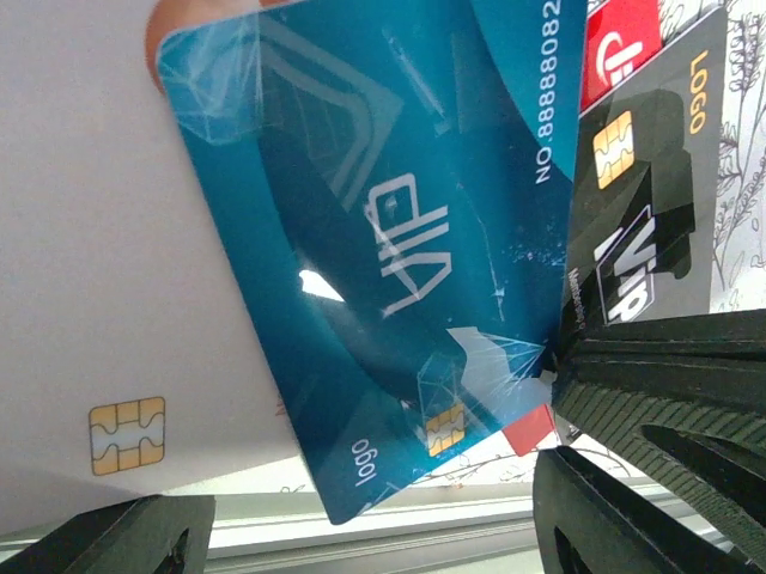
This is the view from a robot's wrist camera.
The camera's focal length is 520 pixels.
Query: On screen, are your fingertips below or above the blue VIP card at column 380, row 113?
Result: below
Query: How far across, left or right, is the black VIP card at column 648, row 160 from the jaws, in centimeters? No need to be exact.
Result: right 5 centimeters
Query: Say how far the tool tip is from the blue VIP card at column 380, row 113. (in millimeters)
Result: 65 millimeters
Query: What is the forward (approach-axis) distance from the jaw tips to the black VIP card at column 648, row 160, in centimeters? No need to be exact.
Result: 2 centimeters
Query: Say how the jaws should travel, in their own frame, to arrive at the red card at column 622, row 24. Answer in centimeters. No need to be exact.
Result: right 4 centimeters, up 7 centimeters, forward 1 centimeter
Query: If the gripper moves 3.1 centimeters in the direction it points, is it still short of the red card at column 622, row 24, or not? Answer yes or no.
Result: no
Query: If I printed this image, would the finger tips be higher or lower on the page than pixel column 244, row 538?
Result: higher
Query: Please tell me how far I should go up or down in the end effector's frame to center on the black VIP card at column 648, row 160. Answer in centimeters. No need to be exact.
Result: up 5 centimeters
